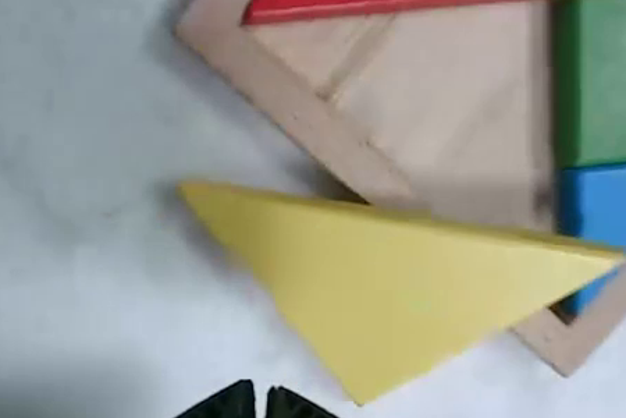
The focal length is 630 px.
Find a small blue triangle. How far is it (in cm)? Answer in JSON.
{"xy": [614, 204], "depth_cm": 15.4}
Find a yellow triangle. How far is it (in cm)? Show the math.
Location: (388, 291)
Edges: (373, 397), (403, 213)
Apparent size = sqrt((403 - 373)**2 + (397 - 213)**2) = 186 px
Physical size ~ 4.8 cm
Distance from the camera = focal length * physical size / apparent size = 630 * 4.8 / 186 = 16.3 cm
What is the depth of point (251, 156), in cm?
15.9
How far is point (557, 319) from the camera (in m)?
0.159
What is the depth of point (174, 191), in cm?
16.0
